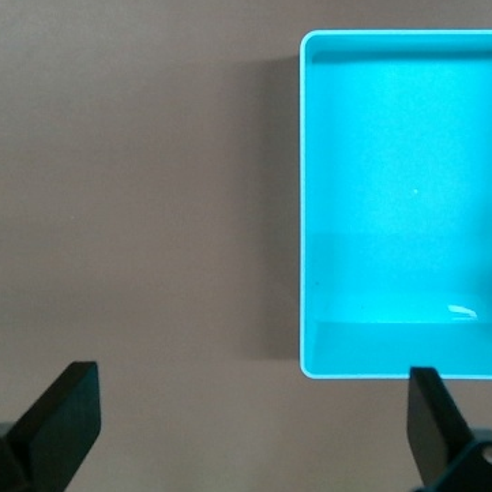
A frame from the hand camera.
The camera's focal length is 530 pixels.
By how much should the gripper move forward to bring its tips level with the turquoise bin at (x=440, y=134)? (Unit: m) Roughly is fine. Approximately 0.39 m.
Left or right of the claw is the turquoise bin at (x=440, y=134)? Hmm, right.
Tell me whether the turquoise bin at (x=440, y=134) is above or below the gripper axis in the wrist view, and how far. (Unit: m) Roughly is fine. Jog 0.07 m up.
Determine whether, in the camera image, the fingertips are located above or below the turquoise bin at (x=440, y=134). The fingertips appear below the turquoise bin at (x=440, y=134) in the camera image.
